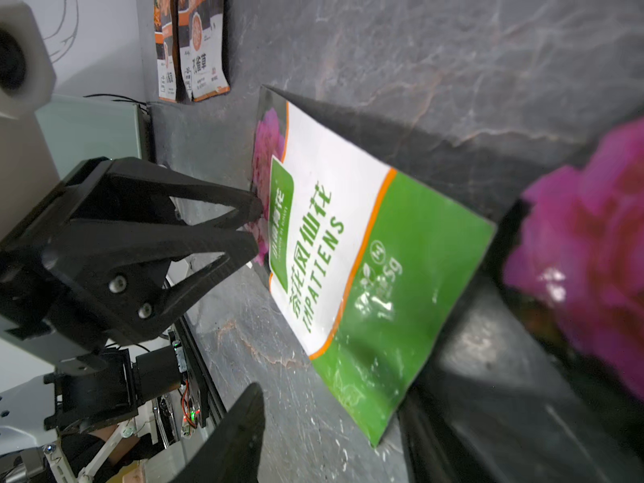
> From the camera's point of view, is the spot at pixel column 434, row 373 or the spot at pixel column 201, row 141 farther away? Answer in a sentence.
The spot at pixel column 201, row 141 is the more distant one.
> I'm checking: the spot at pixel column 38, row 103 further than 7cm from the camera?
yes
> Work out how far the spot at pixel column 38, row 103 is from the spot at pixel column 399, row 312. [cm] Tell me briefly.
16.0cm
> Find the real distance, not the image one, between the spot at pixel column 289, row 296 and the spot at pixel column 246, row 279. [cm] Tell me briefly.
Around 7.7cm, point to point.
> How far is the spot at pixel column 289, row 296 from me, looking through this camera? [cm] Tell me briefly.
Looks like 14.4cm.
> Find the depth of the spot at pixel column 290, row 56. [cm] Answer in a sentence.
The spot at pixel column 290, row 56 sits about 12.9cm away.
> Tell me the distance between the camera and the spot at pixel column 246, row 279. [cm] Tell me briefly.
Roughly 21.0cm from the viewpoint.
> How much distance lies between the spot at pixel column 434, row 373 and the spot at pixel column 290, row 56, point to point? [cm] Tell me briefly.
Just about 14.0cm.
